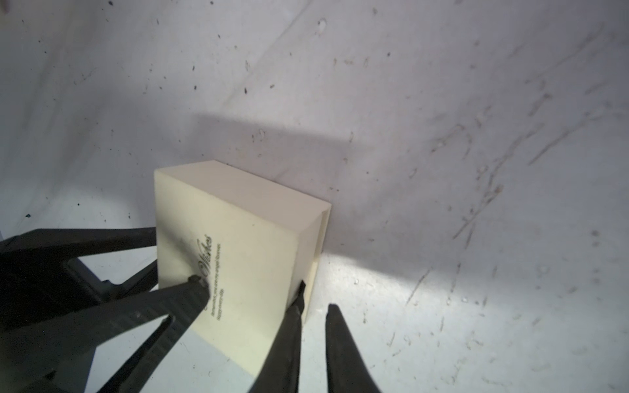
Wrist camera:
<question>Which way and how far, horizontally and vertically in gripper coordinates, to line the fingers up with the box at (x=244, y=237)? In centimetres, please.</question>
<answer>2.8 cm left; 3.2 cm up</answer>
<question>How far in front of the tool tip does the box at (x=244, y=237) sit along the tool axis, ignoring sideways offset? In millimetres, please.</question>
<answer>11 mm</answer>
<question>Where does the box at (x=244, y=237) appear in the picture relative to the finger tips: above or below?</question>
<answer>above</answer>
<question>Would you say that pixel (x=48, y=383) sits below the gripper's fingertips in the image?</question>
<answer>yes</answer>
